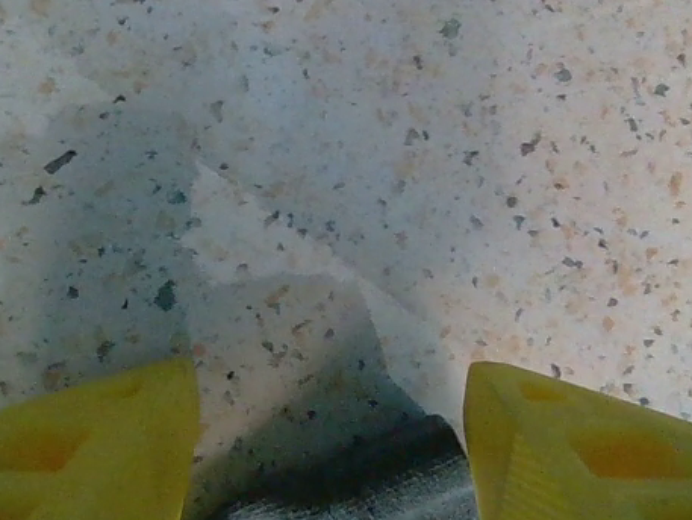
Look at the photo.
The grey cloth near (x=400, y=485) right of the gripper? Yes
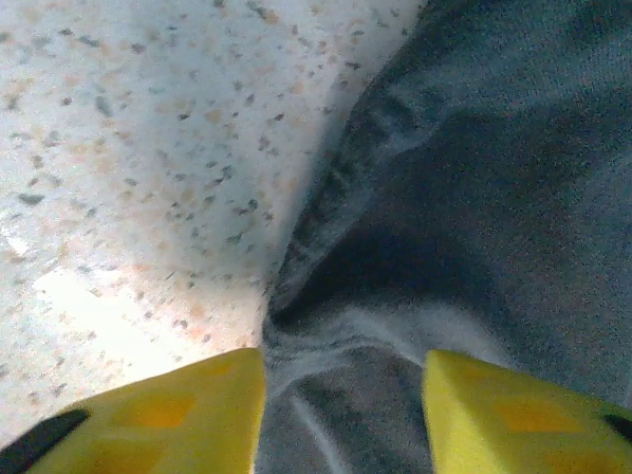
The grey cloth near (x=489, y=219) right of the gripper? Yes
